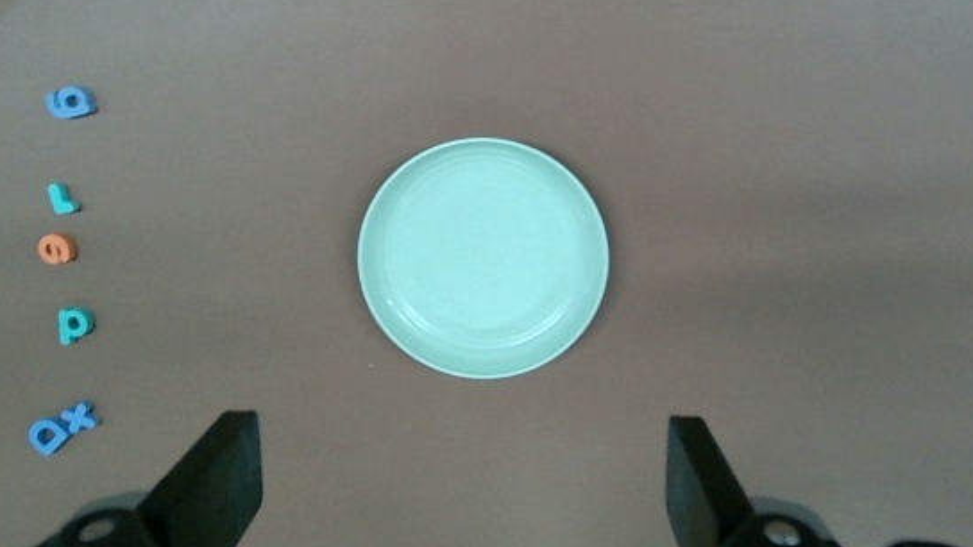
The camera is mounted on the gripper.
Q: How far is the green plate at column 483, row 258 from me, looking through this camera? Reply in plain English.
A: It's roughly 57.0 centimeters from the lens.
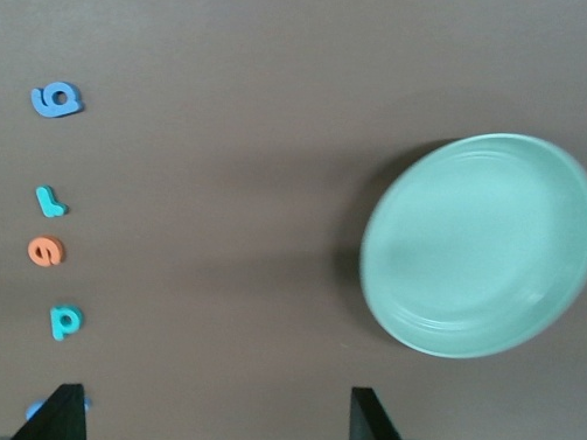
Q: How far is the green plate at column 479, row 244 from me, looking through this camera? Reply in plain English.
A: It's roughly 39.1 centimeters from the lens.
